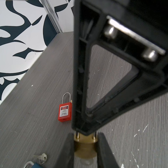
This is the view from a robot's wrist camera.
Tell me how much more distant the red lock at x=64, y=112 is than the bench at x=158, y=136. Use cm.
8.6

Tell me how much more distant the spot at x=121, y=152 is than the shackle at x=94, y=134. Use cm.
14.2

Tell me how much more distant the spot at x=20, y=50 is than the smooth brass lock at x=85, y=147. Use cm.
48.0

Tell me how much more distant the spot at x=161, y=117 is than the spot at x=116, y=97. Use cm.
16.8

i need the depth for the spot at x=34, y=165
Use cm.
26.3

The spot at x=39, y=90 or the spot at x=49, y=47: which one is nearer the camera?
spot at x=39, y=90

Estimate the true distance between the spot at x=20, y=50 and the smooth brass lock at x=85, y=147. Use cm.
62.3

